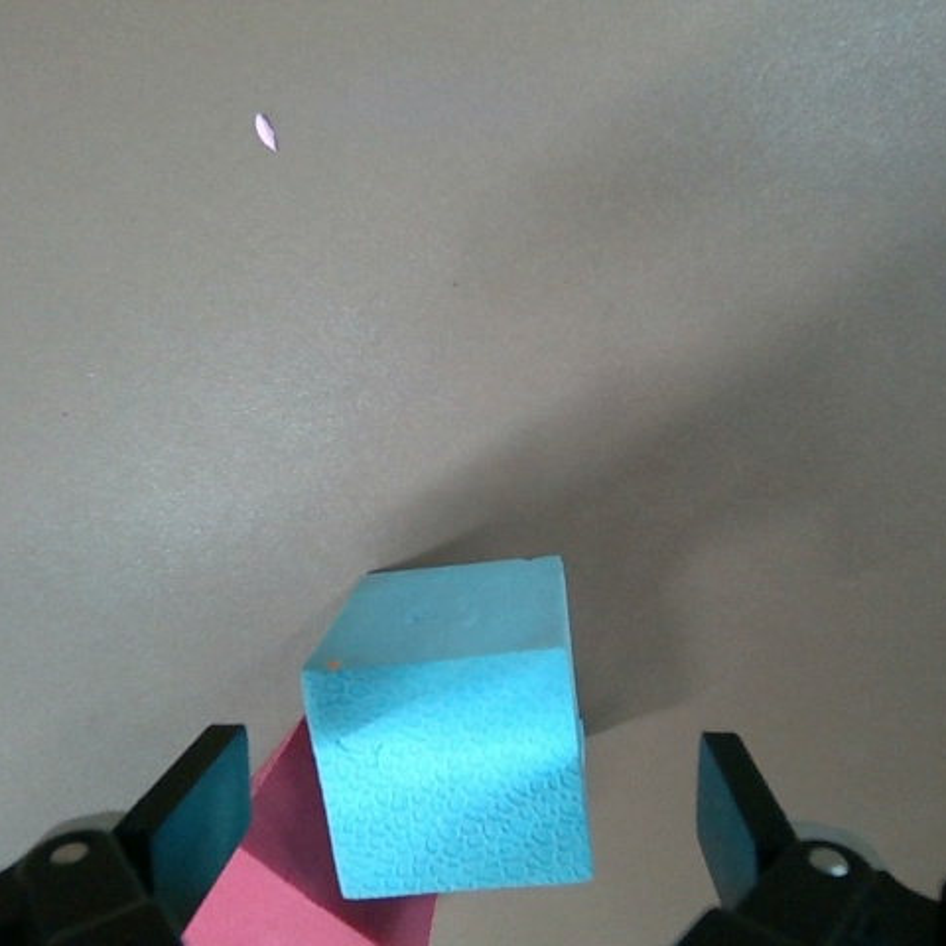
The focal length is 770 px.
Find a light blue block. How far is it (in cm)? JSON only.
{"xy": [440, 678], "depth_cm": 16.4}
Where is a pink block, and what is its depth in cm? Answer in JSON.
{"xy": [276, 895], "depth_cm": 18.1}
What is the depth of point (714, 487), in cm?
21.5
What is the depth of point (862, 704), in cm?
22.7
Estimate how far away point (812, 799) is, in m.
0.235
